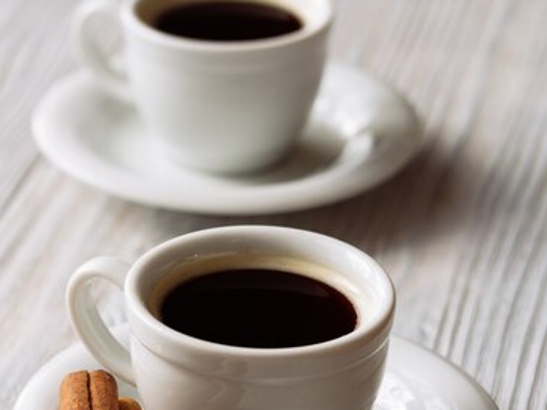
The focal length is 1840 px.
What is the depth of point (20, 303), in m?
0.568
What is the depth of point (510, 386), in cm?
51.8
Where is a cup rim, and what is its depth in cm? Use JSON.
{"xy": [218, 349], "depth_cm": 43.1}
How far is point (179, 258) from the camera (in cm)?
47.0
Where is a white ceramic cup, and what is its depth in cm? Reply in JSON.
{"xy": [243, 385], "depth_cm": 43.3}
